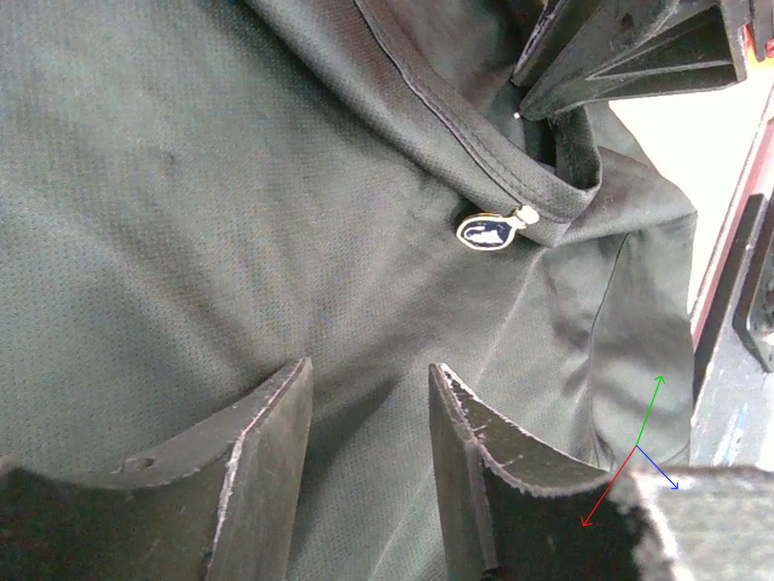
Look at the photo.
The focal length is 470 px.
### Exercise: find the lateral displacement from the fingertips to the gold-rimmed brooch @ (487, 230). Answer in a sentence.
Measured sideways from the fingers, the position of the gold-rimmed brooch @ (487, 230) is 4.5 cm right.

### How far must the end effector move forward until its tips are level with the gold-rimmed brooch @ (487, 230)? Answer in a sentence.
Moving straight along its axis, the tool tip reaches the level of the gold-rimmed brooch @ (487, 230) after 5.9 cm.

